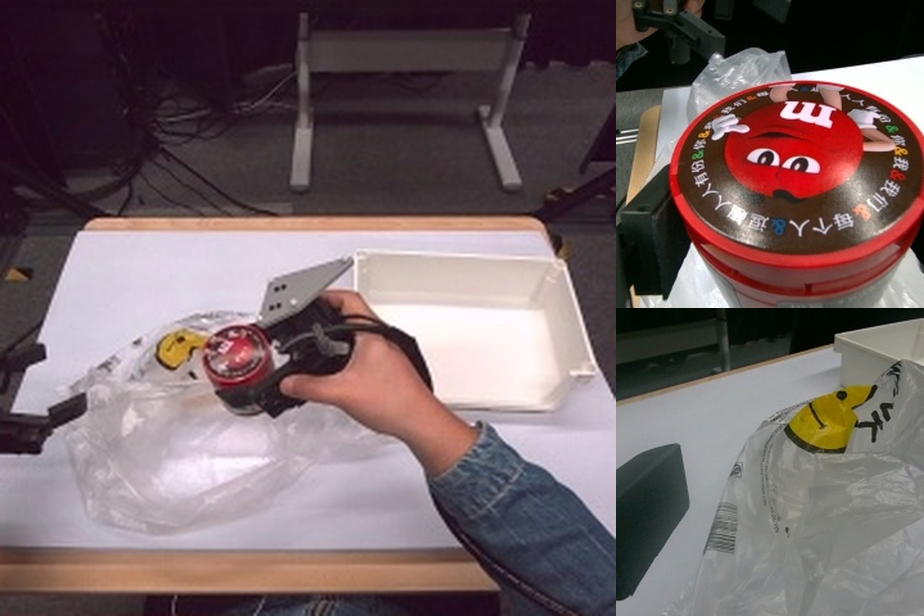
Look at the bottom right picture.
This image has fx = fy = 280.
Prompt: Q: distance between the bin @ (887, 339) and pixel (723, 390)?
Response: 32.7cm

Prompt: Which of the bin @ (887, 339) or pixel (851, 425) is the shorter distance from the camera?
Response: Pixel (851, 425)

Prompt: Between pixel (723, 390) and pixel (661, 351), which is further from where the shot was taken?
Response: Pixel (661, 351)

